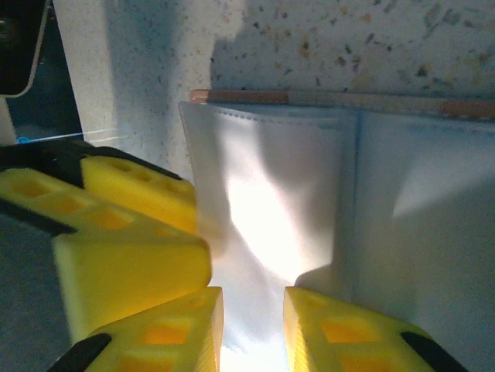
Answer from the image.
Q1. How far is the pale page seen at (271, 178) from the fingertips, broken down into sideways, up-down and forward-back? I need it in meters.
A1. right: 0.005 m, then up: 0.035 m, then forward: 0.015 m

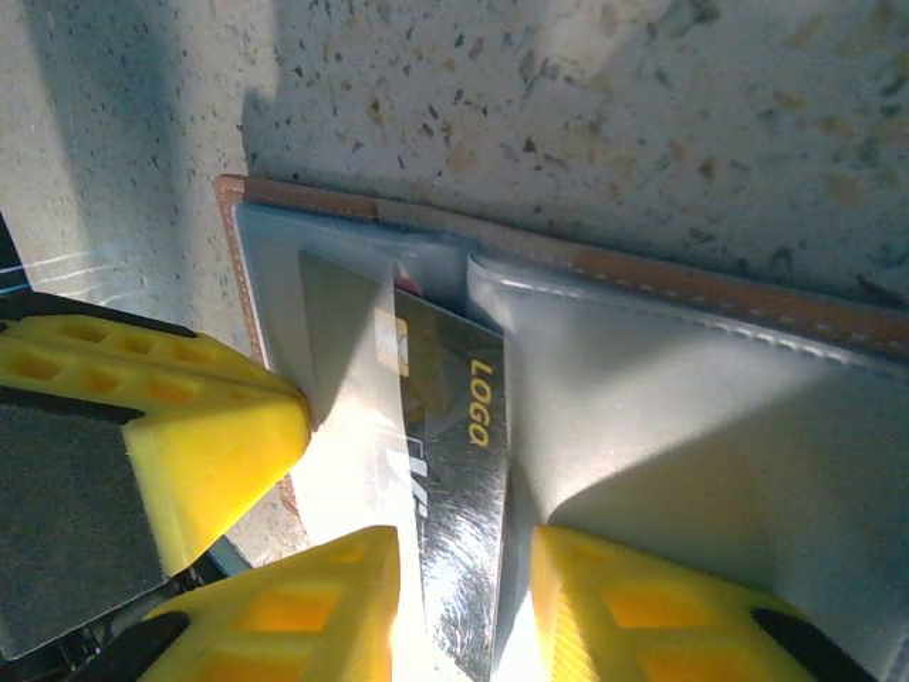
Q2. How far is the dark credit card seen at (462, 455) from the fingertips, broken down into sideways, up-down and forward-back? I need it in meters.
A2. left: 0.000 m, then up: 0.013 m, then forward: 0.009 m

